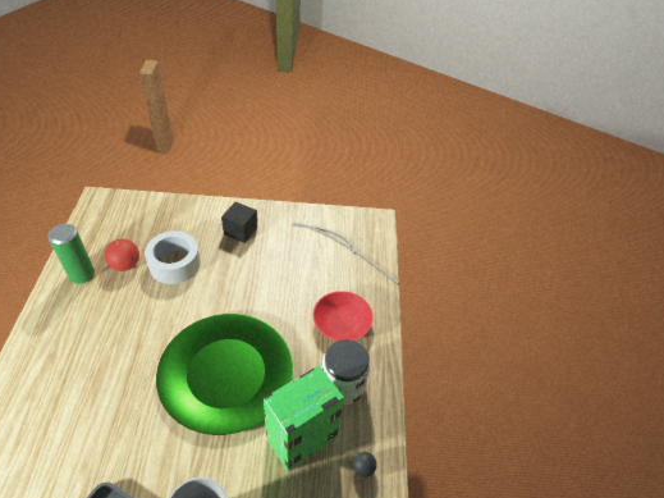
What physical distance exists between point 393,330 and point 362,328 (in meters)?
0.07

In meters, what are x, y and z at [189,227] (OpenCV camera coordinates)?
(-0.331, -0.049, 1.232)

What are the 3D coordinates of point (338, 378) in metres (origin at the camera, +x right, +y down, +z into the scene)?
(0.010, 0.220, 0.897)

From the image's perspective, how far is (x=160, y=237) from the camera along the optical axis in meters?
1.14

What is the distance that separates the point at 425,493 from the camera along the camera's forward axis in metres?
1.53

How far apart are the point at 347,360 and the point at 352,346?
0.03 m

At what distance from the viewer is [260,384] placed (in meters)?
0.98

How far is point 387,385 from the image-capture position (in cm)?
99.6

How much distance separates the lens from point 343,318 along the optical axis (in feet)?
3.56

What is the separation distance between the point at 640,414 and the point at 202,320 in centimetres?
149.2

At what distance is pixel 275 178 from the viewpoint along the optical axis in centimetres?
238.9

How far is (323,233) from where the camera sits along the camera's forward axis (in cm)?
124.3

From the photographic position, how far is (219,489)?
763 millimetres

